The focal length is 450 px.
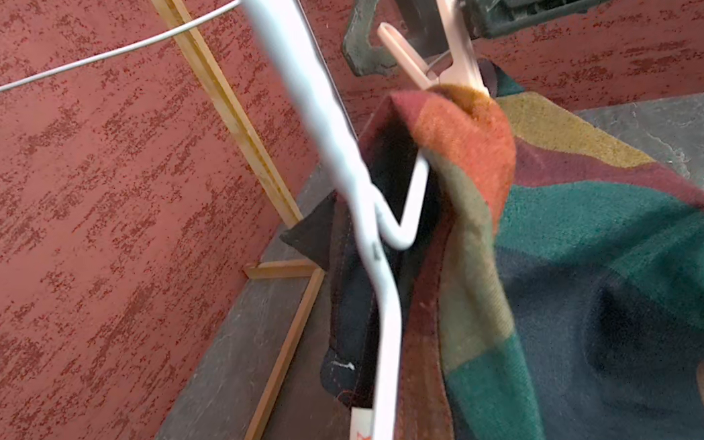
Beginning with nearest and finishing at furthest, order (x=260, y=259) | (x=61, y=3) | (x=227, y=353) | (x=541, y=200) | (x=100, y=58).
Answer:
1. (x=541, y=200)
2. (x=100, y=58)
3. (x=61, y=3)
4. (x=227, y=353)
5. (x=260, y=259)

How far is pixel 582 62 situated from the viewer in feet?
2.294

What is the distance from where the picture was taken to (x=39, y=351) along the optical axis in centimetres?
47.5

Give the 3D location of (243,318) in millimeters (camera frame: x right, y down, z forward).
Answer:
(-157, 136, 664)

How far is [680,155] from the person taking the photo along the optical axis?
0.559 meters

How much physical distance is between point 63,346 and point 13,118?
0.224 meters

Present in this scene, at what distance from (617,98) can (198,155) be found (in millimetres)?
653

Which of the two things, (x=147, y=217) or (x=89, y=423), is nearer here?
(x=89, y=423)

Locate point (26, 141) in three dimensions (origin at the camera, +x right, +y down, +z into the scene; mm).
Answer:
(-326, -73, 471)

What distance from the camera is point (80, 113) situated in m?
0.516

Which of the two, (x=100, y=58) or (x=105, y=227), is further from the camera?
(x=105, y=227)

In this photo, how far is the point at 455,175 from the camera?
11.5cm

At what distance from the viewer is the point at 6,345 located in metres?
0.449

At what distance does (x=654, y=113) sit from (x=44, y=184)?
2.533ft

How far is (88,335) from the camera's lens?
1.692 ft

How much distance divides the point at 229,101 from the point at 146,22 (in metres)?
0.198

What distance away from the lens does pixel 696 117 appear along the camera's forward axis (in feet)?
1.955

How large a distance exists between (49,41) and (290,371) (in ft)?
1.412

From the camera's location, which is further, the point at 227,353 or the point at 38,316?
the point at 227,353

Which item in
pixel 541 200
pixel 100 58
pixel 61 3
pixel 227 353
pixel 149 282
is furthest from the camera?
pixel 227 353

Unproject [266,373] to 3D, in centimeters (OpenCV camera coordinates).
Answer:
(-10.8, 18.3, 57.1)

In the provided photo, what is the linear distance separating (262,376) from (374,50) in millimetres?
468

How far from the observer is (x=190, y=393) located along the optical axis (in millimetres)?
598
